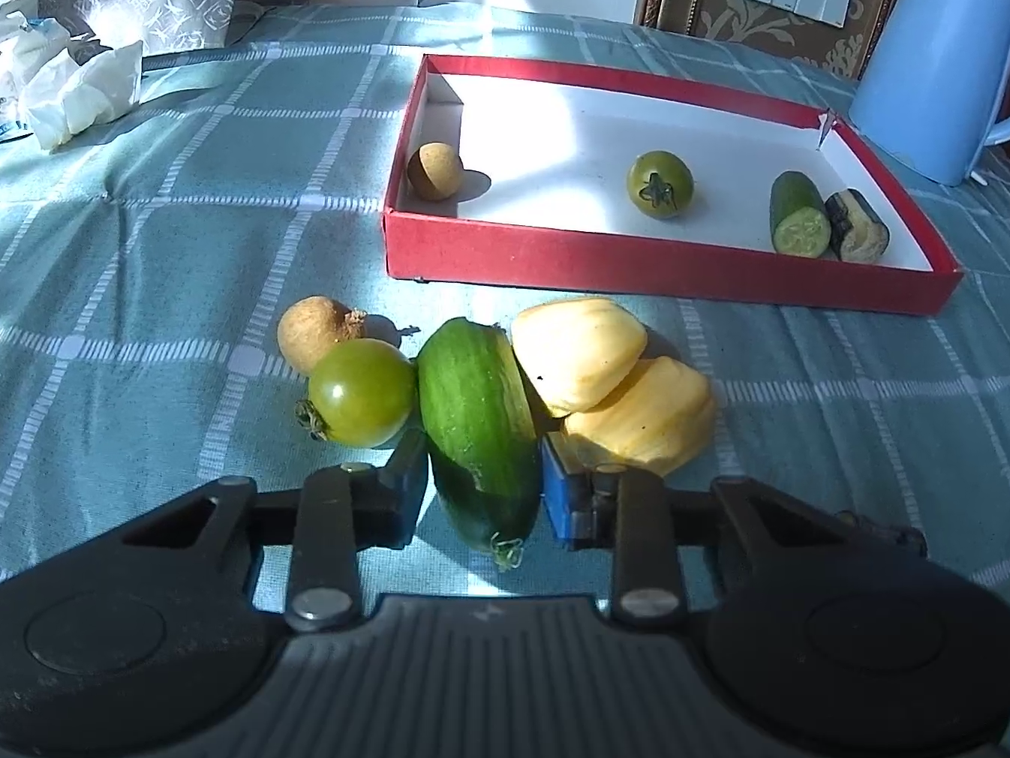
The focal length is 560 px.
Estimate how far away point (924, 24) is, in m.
0.345
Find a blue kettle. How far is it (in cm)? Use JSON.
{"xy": [931, 89], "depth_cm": 36.4}
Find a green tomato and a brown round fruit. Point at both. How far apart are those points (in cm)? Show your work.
Green tomato: pixel (660, 181), depth: about 25.6 cm
Brown round fruit: pixel (435, 167), depth: about 25.6 cm
Offset across the image: about 10.8 cm
Depth offset = 25.6 - 25.6 = 0.0 cm
Total distance = sqrt(offset across the image^2 + depth offset^2) = sqrt(10.8^2 + 0.0^2) = 10.8 cm
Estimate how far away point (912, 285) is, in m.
0.231
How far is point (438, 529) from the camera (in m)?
0.159
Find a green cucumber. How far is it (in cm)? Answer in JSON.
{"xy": [476, 418], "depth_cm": 13.8}
